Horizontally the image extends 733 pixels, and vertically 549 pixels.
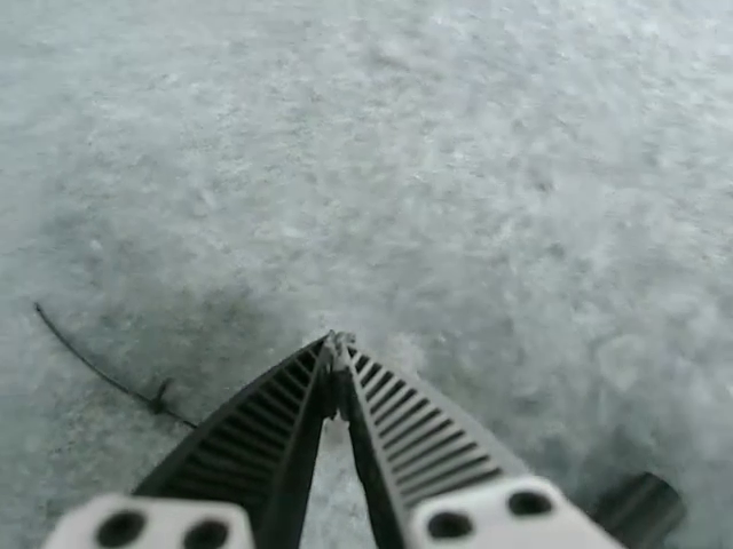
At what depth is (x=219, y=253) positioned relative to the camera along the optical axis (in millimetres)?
234

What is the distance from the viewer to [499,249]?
232 millimetres

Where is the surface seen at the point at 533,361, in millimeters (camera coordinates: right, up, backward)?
(66, -36, -208)

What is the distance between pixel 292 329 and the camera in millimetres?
217

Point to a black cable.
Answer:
[156,405]

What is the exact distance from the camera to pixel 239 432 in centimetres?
9.5

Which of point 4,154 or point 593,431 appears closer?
point 593,431

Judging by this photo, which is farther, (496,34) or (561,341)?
(496,34)

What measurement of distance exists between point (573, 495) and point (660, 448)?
1.51 inches

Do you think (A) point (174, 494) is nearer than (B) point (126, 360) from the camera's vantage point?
Yes

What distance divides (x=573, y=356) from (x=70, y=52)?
31.3cm

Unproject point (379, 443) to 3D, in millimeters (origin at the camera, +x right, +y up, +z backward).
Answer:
(2, -30, -92)

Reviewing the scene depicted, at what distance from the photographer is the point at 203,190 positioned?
0.822ft

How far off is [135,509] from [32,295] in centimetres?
19.3

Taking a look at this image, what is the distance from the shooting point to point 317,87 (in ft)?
0.921

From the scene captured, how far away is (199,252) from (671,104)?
0.250 metres

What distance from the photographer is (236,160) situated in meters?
0.259

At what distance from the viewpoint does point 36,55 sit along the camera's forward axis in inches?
11.70

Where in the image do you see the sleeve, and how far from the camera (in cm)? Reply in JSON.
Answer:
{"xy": [641, 503], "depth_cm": 17.3}
